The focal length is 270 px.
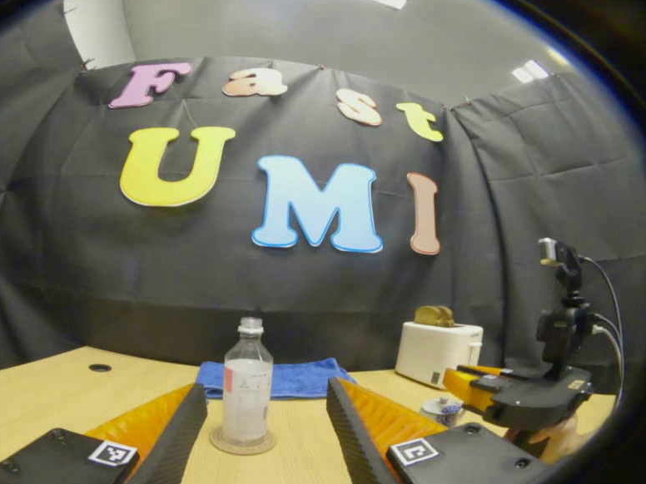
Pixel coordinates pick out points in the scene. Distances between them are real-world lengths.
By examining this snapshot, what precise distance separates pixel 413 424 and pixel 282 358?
24.88 inches

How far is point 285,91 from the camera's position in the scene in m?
0.872

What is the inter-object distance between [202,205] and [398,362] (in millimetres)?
738

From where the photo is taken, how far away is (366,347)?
2.354 ft

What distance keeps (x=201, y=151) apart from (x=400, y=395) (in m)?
0.902

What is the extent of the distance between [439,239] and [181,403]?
93.7 cm

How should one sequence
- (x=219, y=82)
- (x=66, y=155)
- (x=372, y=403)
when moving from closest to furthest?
1. (x=372, y=403)
2. (x=66, y=155)
3. (x=219, y=82)

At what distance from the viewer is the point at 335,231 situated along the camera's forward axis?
0.760 m

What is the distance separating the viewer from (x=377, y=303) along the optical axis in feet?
2.478

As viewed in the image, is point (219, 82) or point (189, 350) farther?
point (219, 82)

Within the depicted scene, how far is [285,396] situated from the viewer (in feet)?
1.396

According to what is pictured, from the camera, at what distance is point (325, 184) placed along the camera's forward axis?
79.4 cm

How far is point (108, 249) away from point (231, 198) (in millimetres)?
384

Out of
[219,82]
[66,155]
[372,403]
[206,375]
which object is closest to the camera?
[372,403]

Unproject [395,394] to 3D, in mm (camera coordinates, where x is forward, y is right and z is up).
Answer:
(491, 184, -373)

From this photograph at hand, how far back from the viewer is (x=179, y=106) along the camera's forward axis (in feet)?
2.368

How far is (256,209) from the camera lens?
70.5cm

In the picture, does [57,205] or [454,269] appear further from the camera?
[454,269]

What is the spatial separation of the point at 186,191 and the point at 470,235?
102.3cm

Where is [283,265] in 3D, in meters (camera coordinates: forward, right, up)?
(0.691, -0.104, -0.071)

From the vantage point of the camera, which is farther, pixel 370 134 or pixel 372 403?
pixel 370 134

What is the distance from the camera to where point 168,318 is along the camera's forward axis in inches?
22.26

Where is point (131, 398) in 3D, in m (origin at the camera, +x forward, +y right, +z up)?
(0.294, -0.318, -0.311)
